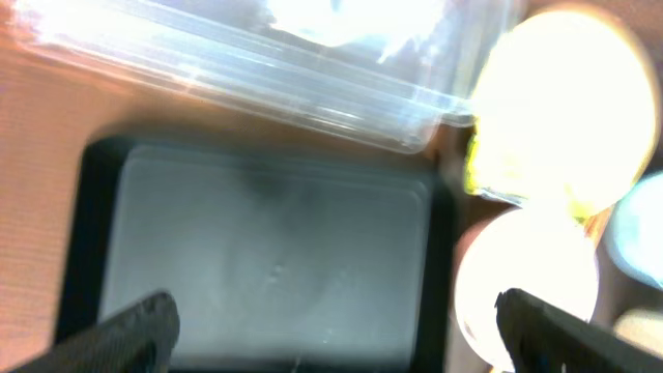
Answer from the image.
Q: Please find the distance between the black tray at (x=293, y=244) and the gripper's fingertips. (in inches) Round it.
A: 7
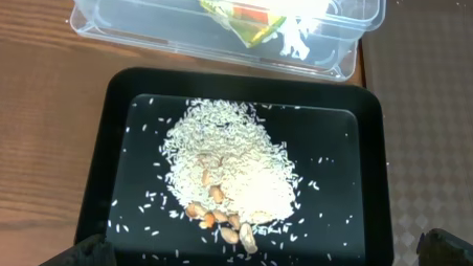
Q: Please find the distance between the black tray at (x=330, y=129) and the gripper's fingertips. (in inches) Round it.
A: 11
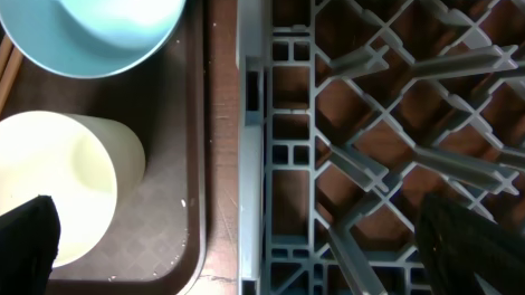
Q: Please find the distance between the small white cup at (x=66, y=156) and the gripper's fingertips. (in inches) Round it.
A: 7
